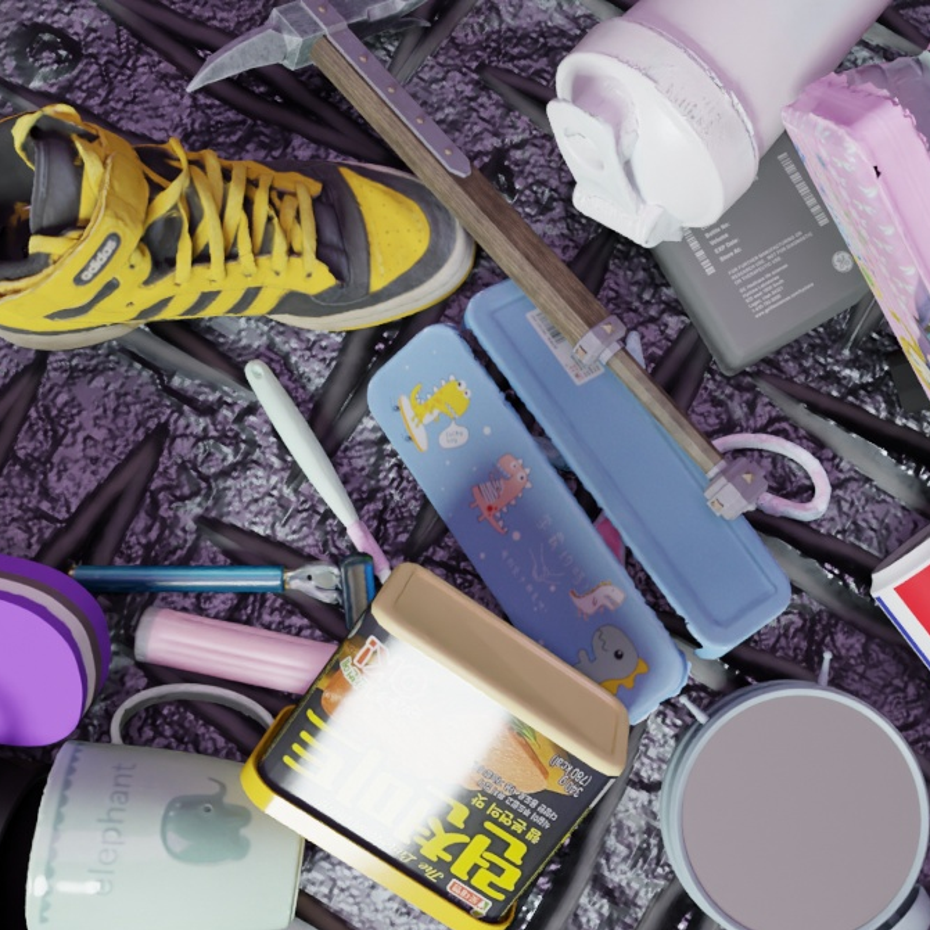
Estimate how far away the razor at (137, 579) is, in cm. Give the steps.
Opposite edges: (86, 589), (377, 579)
True span parallel to the image plane ≈ 13.6 cm
Apparent span = √((377 − 86)² + (589 − 579)²) = 291 px
Focal length ≈ 1270 px
Distance from the camera = focal length × true span ÷ apparent span = 1270 × 13.6 ÷ 291 = 59.4 cm
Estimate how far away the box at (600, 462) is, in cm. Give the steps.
Opposite edges: (431, 327), (727, 654)
True span parallel to the image plane ≈ 20.5 cm
Apparent span = √((727 − 431)² + (654 − 327)²) = 441 px
Distance from the camera = focal length × true span ÷ apparent span = 1270 × 20.5 ÷ 441 = 59.0 cm
